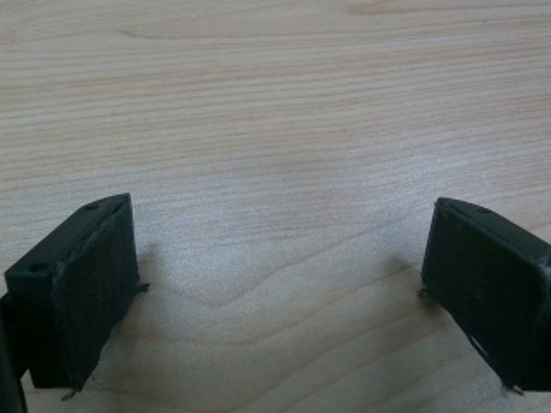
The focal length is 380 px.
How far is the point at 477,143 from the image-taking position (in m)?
0.128

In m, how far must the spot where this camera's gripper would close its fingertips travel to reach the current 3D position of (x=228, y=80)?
0.059

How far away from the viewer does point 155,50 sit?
138mm

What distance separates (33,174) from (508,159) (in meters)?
0.151

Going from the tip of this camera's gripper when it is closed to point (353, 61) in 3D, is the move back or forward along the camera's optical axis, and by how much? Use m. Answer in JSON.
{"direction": "forward", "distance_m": 0.027}

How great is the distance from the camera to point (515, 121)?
0.133 meters

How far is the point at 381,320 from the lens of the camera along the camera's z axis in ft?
0.325

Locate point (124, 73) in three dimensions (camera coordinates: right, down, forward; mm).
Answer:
(-55, -49, 132)

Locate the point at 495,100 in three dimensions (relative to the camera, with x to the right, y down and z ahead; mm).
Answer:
(77, -37, 137)

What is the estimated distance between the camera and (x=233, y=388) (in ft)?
0.292

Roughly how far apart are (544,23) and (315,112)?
0.107 m

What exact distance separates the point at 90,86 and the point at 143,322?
0.086 metres

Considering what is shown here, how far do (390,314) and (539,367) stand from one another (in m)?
0.037

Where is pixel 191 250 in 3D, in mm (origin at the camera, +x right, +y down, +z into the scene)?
(-24, 12, 104)

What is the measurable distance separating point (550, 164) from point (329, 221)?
7.5cm

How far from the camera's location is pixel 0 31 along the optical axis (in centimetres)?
13.7

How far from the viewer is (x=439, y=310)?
101 millimetres

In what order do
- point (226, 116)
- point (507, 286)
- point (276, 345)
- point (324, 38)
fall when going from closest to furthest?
point (507, 286), point (276, 345), point (226, 116), point (324, 38)

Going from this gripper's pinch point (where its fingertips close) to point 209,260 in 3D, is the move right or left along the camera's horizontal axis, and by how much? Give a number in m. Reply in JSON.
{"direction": "left", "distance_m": 0.019}

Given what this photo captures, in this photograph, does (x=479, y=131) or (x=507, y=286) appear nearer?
(x=507, y=286)

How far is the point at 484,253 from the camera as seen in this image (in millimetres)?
74

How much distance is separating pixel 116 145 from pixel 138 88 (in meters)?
0.025

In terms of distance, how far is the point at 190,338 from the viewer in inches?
3.67

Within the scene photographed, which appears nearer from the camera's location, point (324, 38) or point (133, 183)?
point (133, 183)

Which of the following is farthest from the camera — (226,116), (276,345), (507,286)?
(226,116)

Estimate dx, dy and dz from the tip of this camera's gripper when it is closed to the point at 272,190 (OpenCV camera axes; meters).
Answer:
(-0.002, -0.013, 0.000)

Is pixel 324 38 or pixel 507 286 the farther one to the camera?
pixel 324 38
